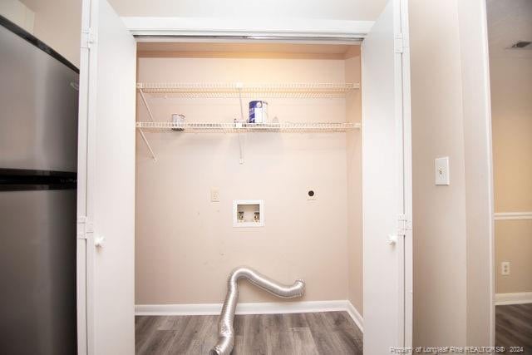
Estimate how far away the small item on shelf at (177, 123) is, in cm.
174.9
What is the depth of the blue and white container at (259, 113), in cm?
169.9
